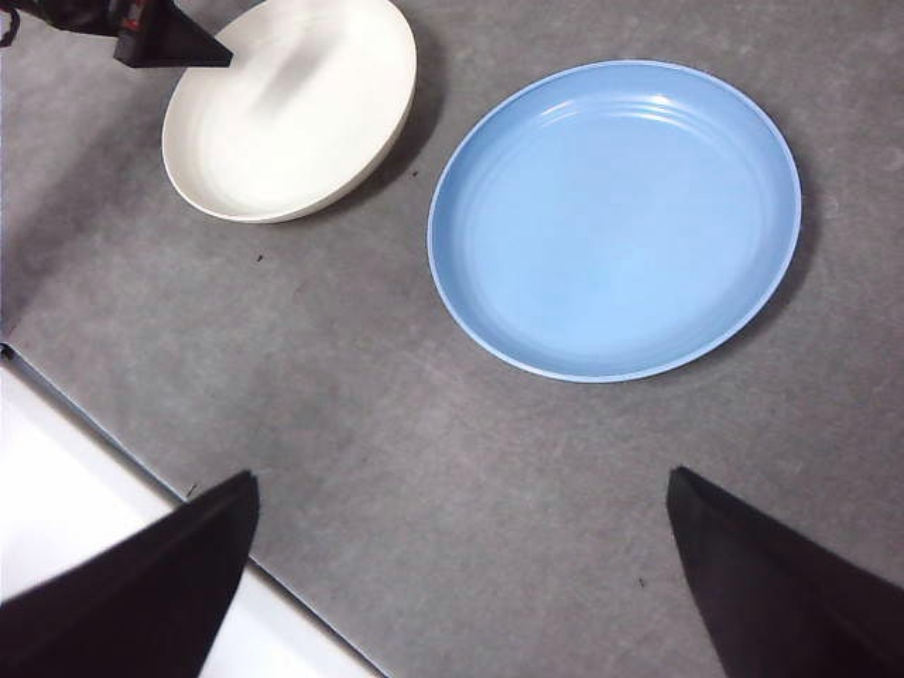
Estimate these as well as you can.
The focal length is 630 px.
The up/down offset of the white plate at <271, 134> from the tool axis, in the end effector's frame, is 4.1 centimeters up.
Measured left/right from the fingertips, the blue plate at <613, 226> sits 8.6 centimeters to the right.
Horizontally, the white plate at <271, 134> is offset from the gripper to the left.
The approach-axis offset between the TCP and the blue plate at <613, 226> is 26.2 centimeters.
